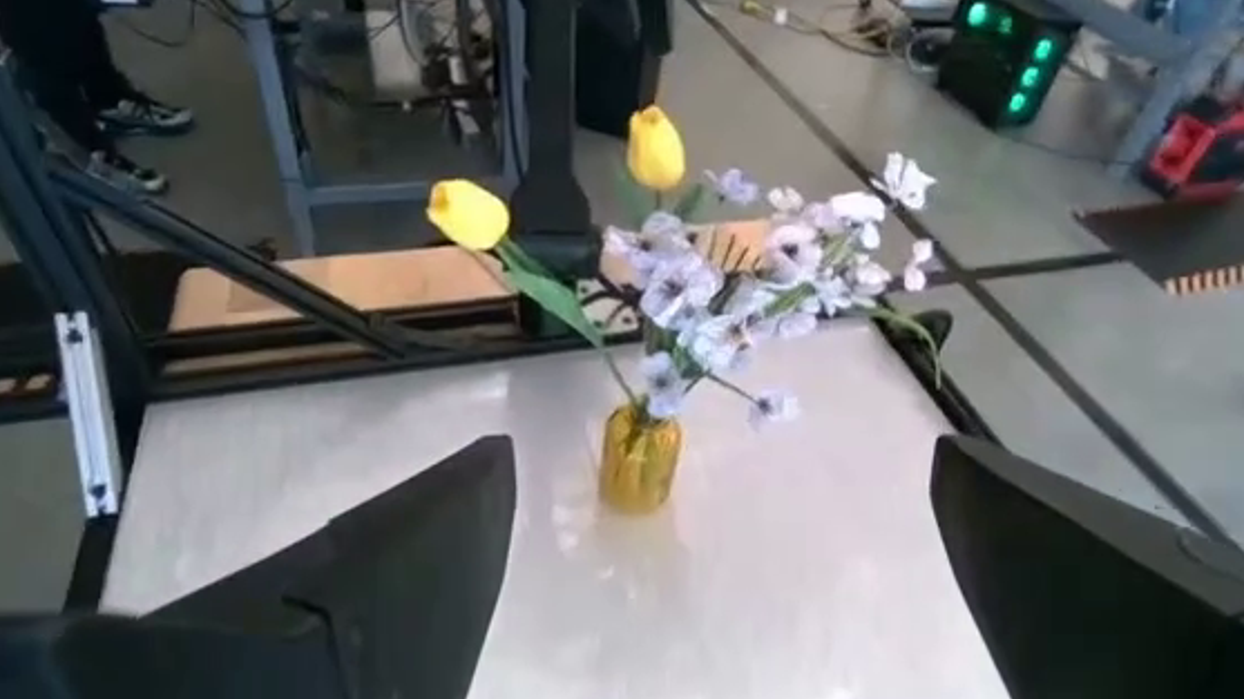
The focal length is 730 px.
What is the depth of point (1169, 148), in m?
2.842
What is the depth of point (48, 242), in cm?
49.9
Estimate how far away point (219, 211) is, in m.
2.117
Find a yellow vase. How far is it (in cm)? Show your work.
Location: (642, 458)
Opposite edges: (601, 450), (674, 469)
Size in the image = √((674 − 601)² + (469 − 450)²) = 75 px
True size ≈ 5.9 cm
Distance from the camera = focal length × true size / size in the image = 730 × 5.9 / 75 = 57.4 cm
